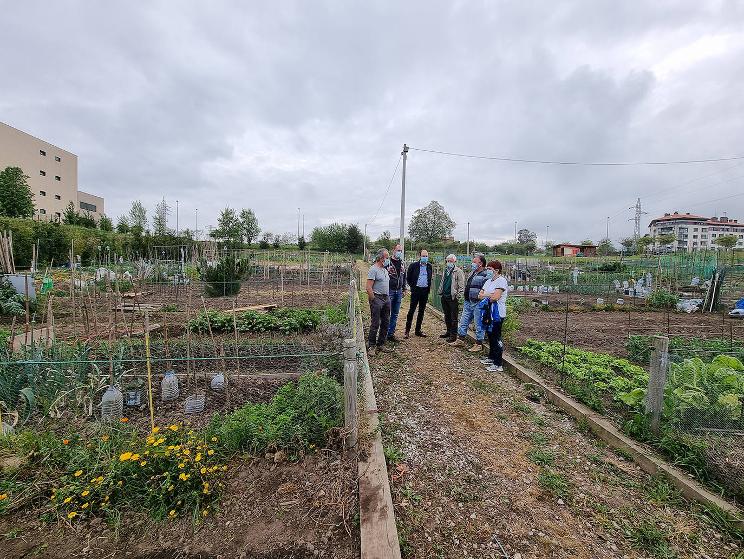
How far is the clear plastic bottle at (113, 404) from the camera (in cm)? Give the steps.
Edge pixels: (112, 386), (112, 417)
Actual size ≈ 31.3 cm
Size in pixels = 417 − 386 = 31 px
Focal length ≈ 300 px
Depth = focal length × actual size ÷ size in pixels = 300 × 31.3 ÷ 31 = 302.9 cm
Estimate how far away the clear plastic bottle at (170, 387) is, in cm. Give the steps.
Edge pixels: (168, 371), (170, 399)
Actual size ≈ 32.5 cm
Size in pixels = √((170 − 168)² + (399 − 371)²) = 28 px
Depth = focal length × actual size ÷ size in pixels = 300 × 32.5 ÷ 28 = 348.2 cm
